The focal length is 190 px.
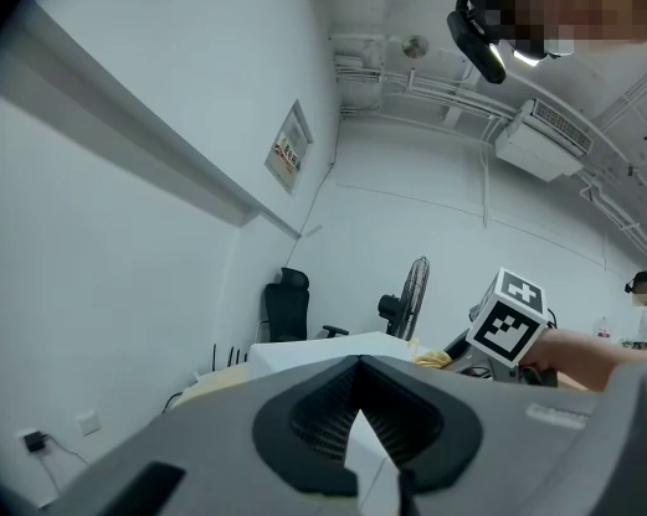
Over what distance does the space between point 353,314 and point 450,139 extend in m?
2.23

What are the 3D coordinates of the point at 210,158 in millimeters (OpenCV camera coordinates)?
(-468, -403, 673)

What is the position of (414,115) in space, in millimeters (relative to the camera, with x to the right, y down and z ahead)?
(982, -1672, 1702)

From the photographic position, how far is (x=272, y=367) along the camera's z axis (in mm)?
244

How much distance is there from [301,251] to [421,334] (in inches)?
53.90

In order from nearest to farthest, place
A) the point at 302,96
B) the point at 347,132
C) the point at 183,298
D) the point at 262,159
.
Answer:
the point at 183,298, the point at 262,159, the point at 302,96, the point at 347,132

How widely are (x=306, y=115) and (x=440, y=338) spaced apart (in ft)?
7.13

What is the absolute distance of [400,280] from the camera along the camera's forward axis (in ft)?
5.15

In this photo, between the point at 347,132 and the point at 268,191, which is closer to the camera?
the point at 268,191

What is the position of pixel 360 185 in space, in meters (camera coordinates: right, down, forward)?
(0.360, -0.737, 1.787)

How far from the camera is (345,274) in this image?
5.512ft

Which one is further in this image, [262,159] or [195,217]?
[262,159]

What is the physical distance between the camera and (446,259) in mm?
1510

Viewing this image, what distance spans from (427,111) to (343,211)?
164.9 centimetres

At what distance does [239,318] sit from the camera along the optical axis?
3.836ft

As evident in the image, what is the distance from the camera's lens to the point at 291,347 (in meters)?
0.33

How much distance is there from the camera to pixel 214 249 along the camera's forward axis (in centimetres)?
100.2

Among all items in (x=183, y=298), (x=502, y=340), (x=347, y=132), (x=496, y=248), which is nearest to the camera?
(x=502, y=340)

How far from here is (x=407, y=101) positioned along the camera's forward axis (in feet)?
5.41

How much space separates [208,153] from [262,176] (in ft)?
1.27

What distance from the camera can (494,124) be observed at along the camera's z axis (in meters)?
1.24

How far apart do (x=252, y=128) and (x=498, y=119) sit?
89.59 inches

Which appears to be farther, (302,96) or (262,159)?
(302,96)
